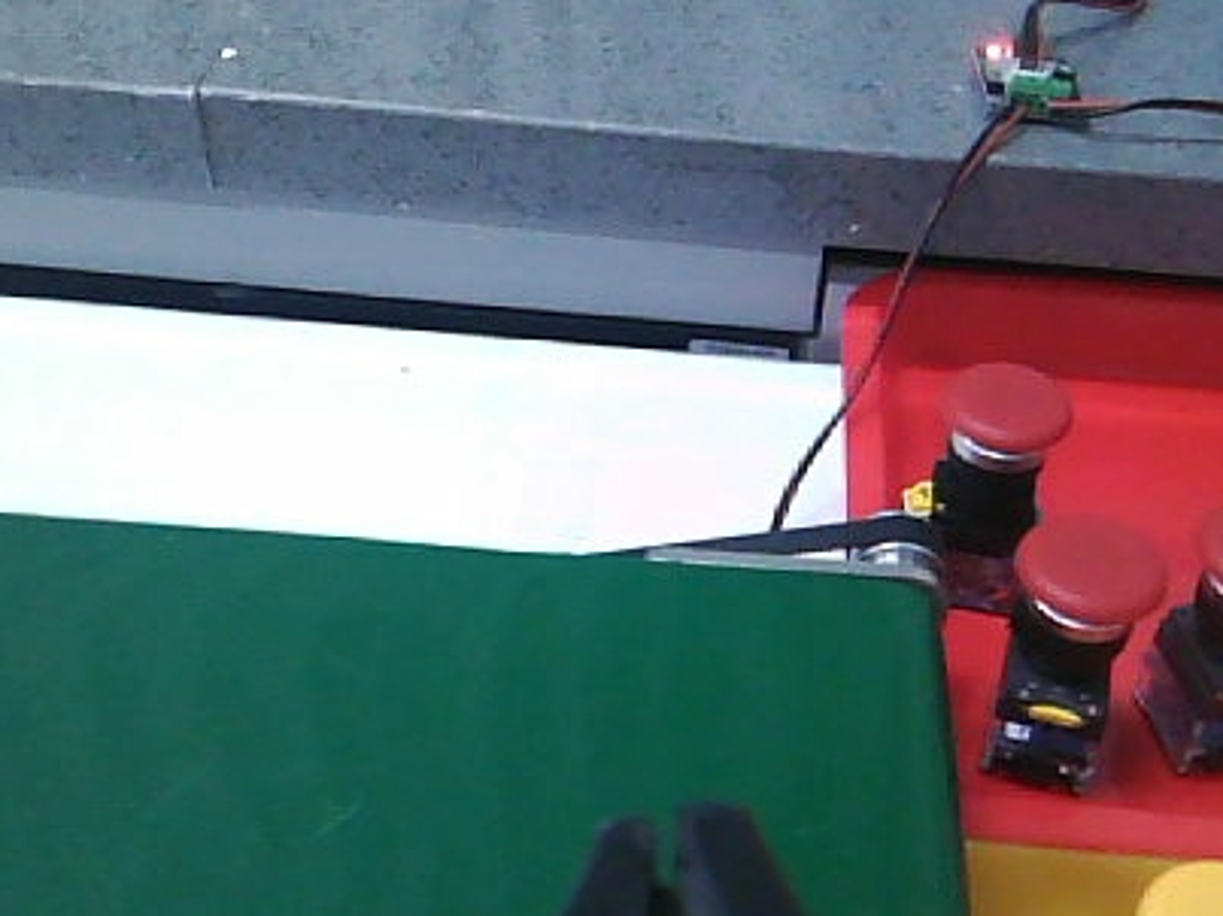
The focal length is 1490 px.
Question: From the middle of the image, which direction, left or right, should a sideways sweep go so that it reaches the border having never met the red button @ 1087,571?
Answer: left

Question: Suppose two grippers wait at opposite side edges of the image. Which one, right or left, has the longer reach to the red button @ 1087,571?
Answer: left

